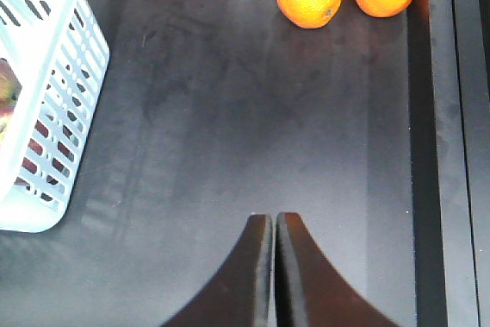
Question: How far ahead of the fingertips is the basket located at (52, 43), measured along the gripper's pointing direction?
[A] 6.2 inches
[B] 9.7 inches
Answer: B

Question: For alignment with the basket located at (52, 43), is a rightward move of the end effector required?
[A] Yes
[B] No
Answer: B

